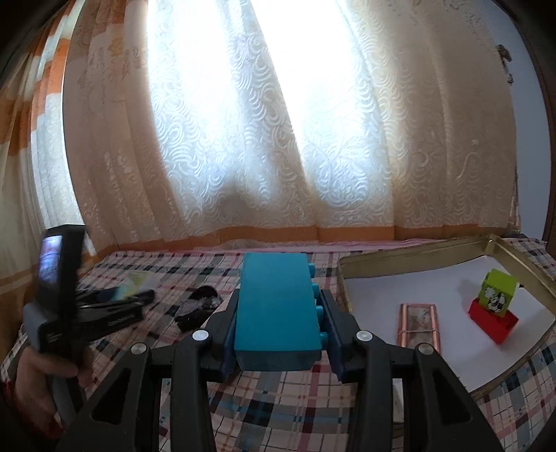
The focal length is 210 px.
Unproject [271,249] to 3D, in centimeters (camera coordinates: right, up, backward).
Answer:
(-1.6, -1.9, -40.1)

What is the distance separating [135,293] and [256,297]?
19.6 centimetres

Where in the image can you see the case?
[134,283]

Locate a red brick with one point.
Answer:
(493, 323)

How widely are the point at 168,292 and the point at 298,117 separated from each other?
359 millimetres

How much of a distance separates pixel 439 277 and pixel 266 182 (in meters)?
0.31

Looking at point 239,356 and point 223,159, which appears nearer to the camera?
point 239,356

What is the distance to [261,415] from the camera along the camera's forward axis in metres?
0.13

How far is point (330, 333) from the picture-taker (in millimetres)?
86

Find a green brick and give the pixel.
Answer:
(499, 296)

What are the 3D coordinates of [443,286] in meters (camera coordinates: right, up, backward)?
(0.215, -0.062, -0.217)

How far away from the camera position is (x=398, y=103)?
0.846 ft

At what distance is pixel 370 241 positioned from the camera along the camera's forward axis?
36.6 centimetres

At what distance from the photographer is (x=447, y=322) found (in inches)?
6.55

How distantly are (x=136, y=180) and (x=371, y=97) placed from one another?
51.3 centimetres

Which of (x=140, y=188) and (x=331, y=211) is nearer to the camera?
(x=331, y=211)

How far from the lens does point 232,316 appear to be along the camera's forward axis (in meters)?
0.09

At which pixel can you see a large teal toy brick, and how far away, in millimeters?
[278, 309], 97 millimeters

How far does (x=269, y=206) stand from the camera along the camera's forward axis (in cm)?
38.0

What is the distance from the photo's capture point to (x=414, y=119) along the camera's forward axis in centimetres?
25.3

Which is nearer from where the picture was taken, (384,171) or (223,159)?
(384,171)

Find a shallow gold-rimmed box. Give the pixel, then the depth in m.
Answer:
(410, 251), 0.244 m
